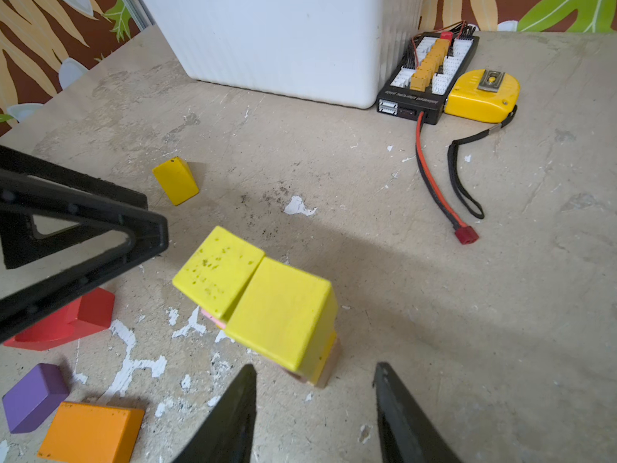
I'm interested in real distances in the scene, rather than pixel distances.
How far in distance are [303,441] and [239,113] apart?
340mm

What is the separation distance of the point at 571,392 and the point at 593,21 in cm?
42.4

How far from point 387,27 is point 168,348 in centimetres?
32.3

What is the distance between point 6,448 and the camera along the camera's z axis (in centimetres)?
19.3

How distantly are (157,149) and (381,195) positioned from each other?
11.48 inches

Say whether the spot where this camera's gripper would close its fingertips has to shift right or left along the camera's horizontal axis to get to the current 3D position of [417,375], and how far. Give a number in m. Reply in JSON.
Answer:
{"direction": "right", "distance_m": 0.068}

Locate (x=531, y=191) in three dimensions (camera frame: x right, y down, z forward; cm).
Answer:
(18.3, -3.1, 20.9)

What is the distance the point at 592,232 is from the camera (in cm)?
18.4

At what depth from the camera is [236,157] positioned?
303 mm

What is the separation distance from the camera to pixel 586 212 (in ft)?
0.63

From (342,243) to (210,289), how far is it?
13.6 cm

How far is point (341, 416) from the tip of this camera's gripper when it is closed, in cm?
8.9

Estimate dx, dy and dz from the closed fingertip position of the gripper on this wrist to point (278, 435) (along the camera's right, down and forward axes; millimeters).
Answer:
(-19, 68, 68)

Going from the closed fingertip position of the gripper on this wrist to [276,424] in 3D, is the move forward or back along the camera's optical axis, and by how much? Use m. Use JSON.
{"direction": "forward", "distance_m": 0.071}

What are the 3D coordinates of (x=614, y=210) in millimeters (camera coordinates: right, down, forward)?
(229, -15, 189)

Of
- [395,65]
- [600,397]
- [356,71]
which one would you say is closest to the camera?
[600,397]

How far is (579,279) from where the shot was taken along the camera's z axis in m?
0.17

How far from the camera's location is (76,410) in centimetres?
18.1

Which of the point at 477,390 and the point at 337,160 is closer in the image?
the point at 477,390

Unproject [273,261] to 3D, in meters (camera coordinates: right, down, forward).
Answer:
(-0.013, 0.011, 0.102)

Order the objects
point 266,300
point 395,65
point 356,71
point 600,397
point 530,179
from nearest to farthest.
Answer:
point 266,300, point 600,397, point 530,179, point 356,71, point 395,65

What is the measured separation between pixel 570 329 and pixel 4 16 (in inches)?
33.52

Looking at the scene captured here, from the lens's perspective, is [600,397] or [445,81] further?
[445,81]

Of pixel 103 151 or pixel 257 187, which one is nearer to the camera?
pixel 257 187

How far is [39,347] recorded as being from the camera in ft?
0.72

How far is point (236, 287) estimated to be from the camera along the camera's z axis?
10.0cm

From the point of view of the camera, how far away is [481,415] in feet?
0.48
